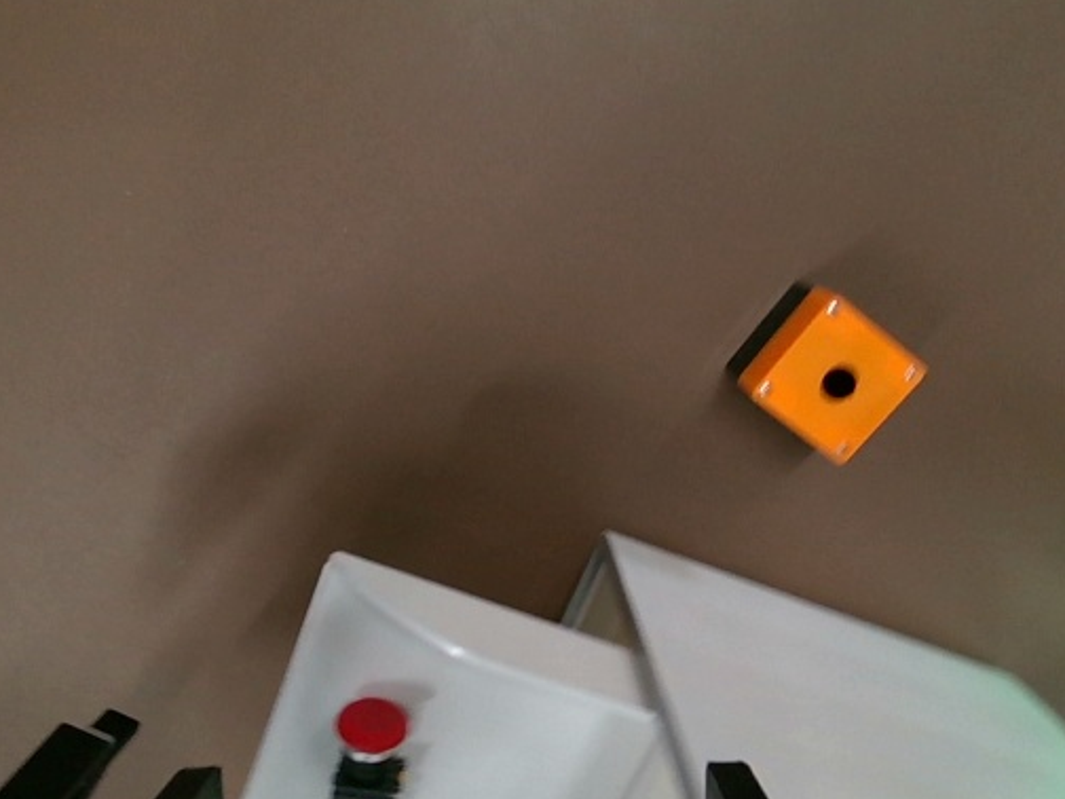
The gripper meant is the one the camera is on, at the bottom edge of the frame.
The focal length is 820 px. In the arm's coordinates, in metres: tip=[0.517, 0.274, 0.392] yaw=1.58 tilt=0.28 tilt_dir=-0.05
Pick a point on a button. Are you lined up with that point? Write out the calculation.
Button: at (368, 766)
Where the gripper would land: (504, 338)
Gap right in the image ≈ -0.075 m
Gap up in the image ≈ -0.196 m
Image right, in the arm's axes = (cos(yaw), sin(yaw)) = (cos(1.58), sin(1.58)) = (-0.009, 1.000)
Image up, in the arm's axes = (-sin(yaw), cos(yaw)) = (-1.000, -0.009)
Move = gap right × image right + gap up × image up = -0.075 × (-0.009, 1.000) + (-0.196) × (-1.000, -0.009) = (0.197, -0.073) m
Goal = tip + move = (0.517, 0.274) + (0.197, -0.073) = (0.714, 0.201) m
Length of the move = √(0.197² + (-0.073)²) = 0.210 m
Lined up (within 0.02 m)? 0.210 ≥ 0.02, so no
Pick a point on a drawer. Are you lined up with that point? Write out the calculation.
Drawer: at (516, 785)
Where the gripper would land: (504, 338)
Gap right in the image ≈ 0.005 m
Gap up in the image ≈ -0.220 m
Image right, in the arm's axes = (cos(yaw), sin(yaw)) = (cos(1.58), sin(1.58)) = (-0.009, 1.000)
Image up, in the arm's axes = (-sin(yaw), cos(yaw)) = (-1.000, -0.009)
Move = gap right × image right + gap up × image up = 0.005 × (-0.009, 1.000) + (-0.220) × (-1.000, -0.009) = (0.220, 0.007) m
Goal = tip + move = (0.517, 0.274) + (0.220, 0.007) = (0.737, 0.281) m
Length of the move = √(0.220² + 0.007²) = 0.220 m
Lined up (within 0.02 m)? 0.220 ≥ 0.02, so no
